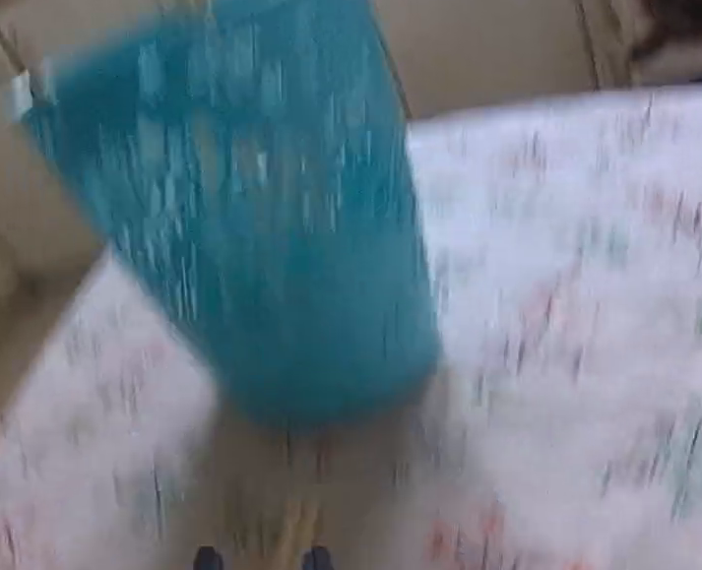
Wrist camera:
Estimate the camera's range to the spot at (152, 376). Round it. Tell me briefly.
Answer: From the viewpoint of this photo, the spot at (152, 376) is 29 centimeters away.
Estimate the camera's range to the spot at (559, 393). Round it. Tell me briefly.
Answer: From the viewpoint of this photo, the spot at (559, 393) is 21 centimeters away.
Estimate the camera's range to the spot at (683, 100). Round it. Tell me briefly.
Answer: From the viewpoint of this photo, the spot at (683, 100) is 38 centimeters away.
Estimate the camera's range to the spot at (700, 8). Round it. Tell me briefly.
Answer: From the viewpoint of this photo, the spot at (700, 8) is 78 centimeters away.
Estimate the camera's range to the spot at (18, 163). Round it. Tell me briefly.
Answer: From the viewpoint of this photo, the spot at (18, 163) is 129 centimeters away.
Estimate the camera's range to the spot at (564, 298). Round it. Tell me briefly.
Answer: From the viewpoint of this photo, the spot at (564, 298) is 25 centimeters away.
What is the depth value of the spot at (609, 320)? Round it. Tell me briefly.
Answer: From where the picture was taken, the spot at (609, 320) is about 24 centimeters away.
